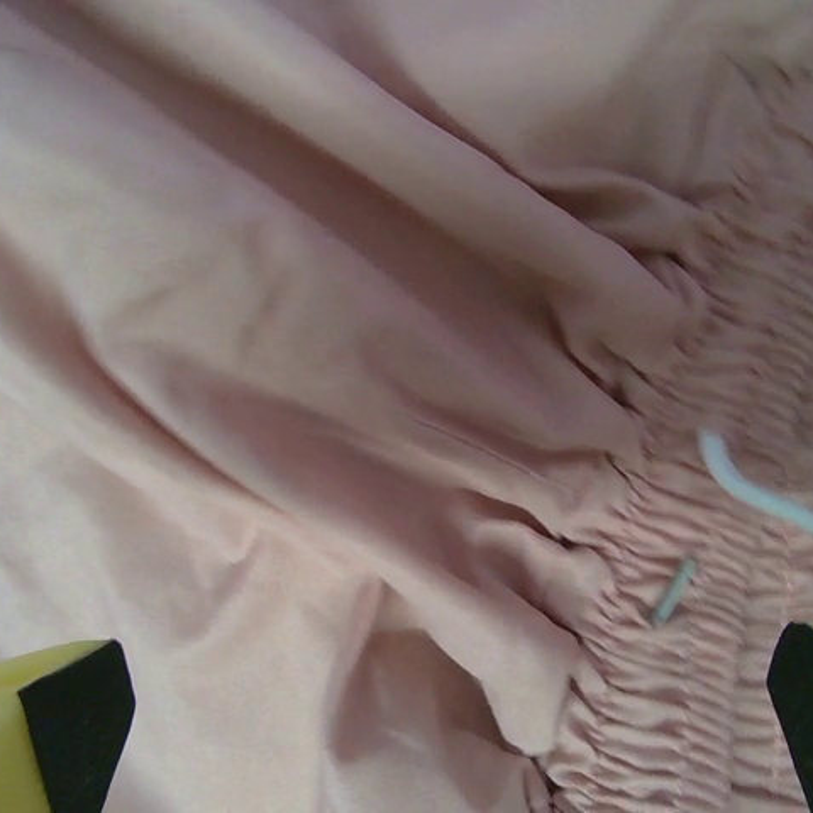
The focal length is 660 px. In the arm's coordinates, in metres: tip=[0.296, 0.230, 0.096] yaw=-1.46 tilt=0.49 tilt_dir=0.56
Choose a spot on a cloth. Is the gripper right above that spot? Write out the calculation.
Cloth: at (327, 326)
Spot straight below the gripper: (519, 551)
Gap right in the picture ≈ -0.043 m
Gap up in the picture ≈ 0.057 m
Picture right, in the arm's axes = (cos(yaw), sin(yaw)) = (cos(-1.46), sin(-1.46)) = (0.111, -0.994)
Picture up, in the arm's axes = (-sin(yaw), cos(yaw)) = (0.994, 0.111)
Move = gap right × picture right + gap up × picture up = -0.043 × (0.111, -0.994) + 0.057 × (0.994, 0.111) = (0.052, 0.049) m
Goal = tip + move = (0.296, 0.230) + (0.052, 0.049) = (0.348, 0.279) m
Length of the move = √(0.052² + 0.049²) = 0.071 m
Lined up (within 0.02 m)? 0.071 ≥ 0.02, so no
